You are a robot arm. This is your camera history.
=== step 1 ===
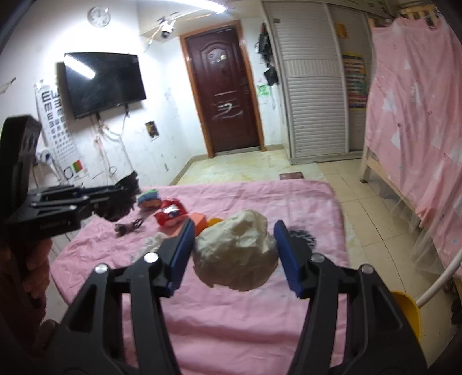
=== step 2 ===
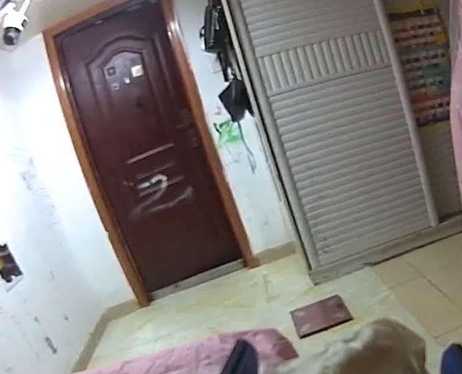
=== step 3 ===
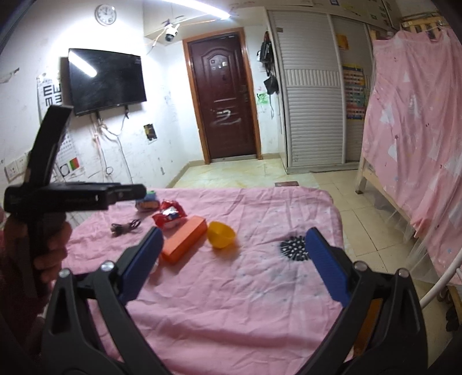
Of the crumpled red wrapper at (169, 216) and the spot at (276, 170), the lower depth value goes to the crumpled red wrapper at (169, 216).
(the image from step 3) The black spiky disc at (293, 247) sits 23cm from the camera.
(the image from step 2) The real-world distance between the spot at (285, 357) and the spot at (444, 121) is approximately 208cm.
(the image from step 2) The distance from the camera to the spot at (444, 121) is 205cm.
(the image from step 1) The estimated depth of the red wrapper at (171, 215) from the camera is 30cm.
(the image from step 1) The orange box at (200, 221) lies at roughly 28cm from the camera.
